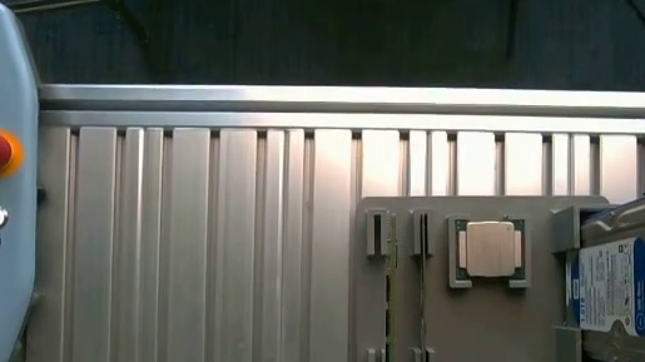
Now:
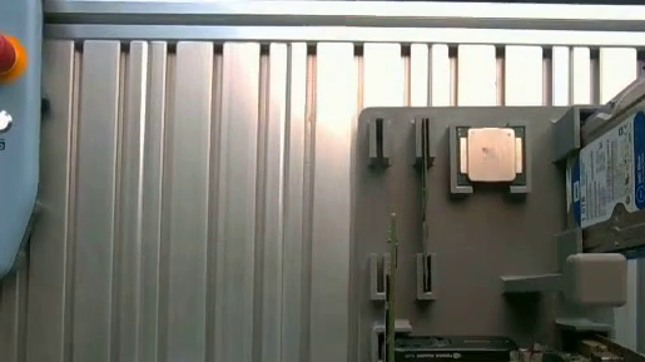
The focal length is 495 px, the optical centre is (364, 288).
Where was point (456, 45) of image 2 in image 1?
[455, 132]
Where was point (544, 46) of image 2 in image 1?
[543, 134]
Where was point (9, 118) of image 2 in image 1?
[5, 213]
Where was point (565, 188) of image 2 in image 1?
[564, 281]
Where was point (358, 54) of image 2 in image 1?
[356, 138]
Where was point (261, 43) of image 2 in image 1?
[258, 129]
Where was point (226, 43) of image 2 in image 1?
[222, 129]
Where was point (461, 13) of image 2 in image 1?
[461, 99]
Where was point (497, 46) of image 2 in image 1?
[497, 133]
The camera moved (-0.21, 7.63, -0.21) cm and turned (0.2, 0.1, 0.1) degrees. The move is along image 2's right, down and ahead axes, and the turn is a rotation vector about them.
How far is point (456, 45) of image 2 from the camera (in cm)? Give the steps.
In image 1: (455, 132)
Lens distortion: small
With the camera's turn undone = (455, 132) rotated by (-0.2, -0.1, -0.1) degrees = (454, 134)
Parallax in y = 134 - 45 = 89 px
Pixels from centre = 134 - 288 = -154 px
Depth = (focal length * move down - pixels from centre * move ahead) / parallax = (495 * 7.63 - (-154) * (-0.21)) / 89 = (3776.85 - 32.34) / 89 = 3744.51 / 89 = 42.1 cm
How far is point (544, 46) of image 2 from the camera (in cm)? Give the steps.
In image 1: (543, 134)
Lens distortion: small
With the camera's turn undone = (543, 134) rotated by (-0.2, -0.1, -0.1) degrees = (542, 136)
Parallax in y = 136 - 46 = 90 px
Pixels from centre = 136 - 288 = -152 px
Depth = (focal length * move down - pixels from centre * move ahead) / parallax = (495 * 7.63 - (-152) * (-0.21)) / 90 = (3776.85 - 31.92) / 90 = 3744.93 / 90 = 41.6 cm
